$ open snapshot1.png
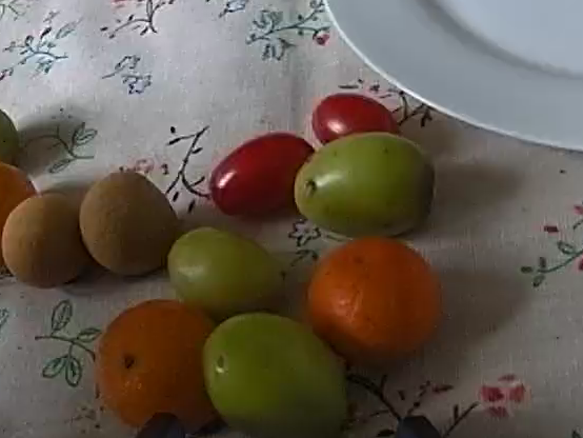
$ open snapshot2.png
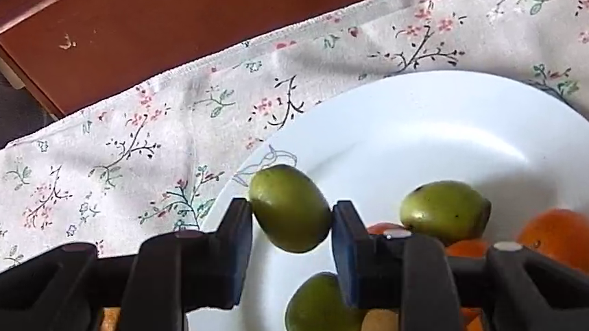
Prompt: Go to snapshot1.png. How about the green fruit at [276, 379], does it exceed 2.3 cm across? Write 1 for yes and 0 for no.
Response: 1

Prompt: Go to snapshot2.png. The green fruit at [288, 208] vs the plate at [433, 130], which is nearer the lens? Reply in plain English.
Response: From the camera's viewpoint, the closer of the green fruit at [288, 208] and the plate at [433, 130] is the green fruit.

